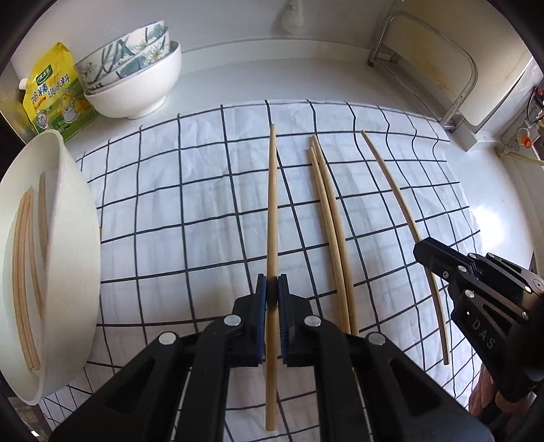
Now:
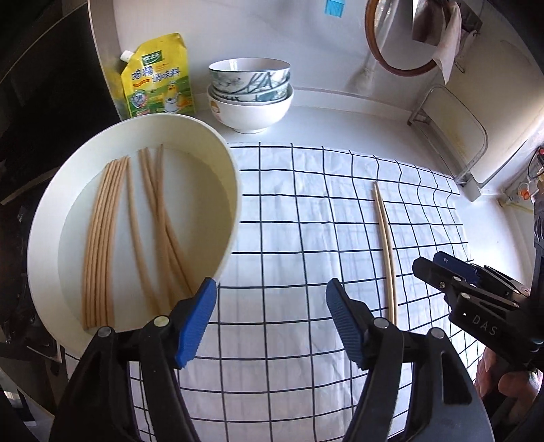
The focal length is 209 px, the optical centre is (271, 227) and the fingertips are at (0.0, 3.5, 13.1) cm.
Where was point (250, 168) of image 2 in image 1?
[128, 163]
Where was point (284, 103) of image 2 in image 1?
[161, 67]
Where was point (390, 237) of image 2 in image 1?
[341, 220]
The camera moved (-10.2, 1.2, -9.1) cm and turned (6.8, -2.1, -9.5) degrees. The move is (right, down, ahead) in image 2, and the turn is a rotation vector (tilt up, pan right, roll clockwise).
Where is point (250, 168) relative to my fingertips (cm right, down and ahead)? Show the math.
In image 1: (128, 163)
Lens distortion: too large to triangulate
Estimated depth ≈ 28.1 cm
Right of the camera ≈ -2.9 cm
Down from the camera ≈ -8.2 cm
From the fingertips = (right, down, depth) - fingertips = (-2.9, -8.2, 28.1) - (0.0, 3.5, 13.1) = (-2.9, -11.7, 15.0) cm
Between the fingers? no
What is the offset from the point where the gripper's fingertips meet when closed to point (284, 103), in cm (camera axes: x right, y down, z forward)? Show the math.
In image 1: (161, 67)
Lens distortion: too large to triangulate
Estimated depth ≈ 26.2 cm
Right of the camera ≈ 1.8 cm
Down from the camera ≈ -17.8 cm
From the fingertips = (right, down, depth) - fingertips = (1.8, -17.8, 26.2) - (0.0, 3.5, 13.1) = (1.8, -21.3, 13.1) cm
Between the fingers? no
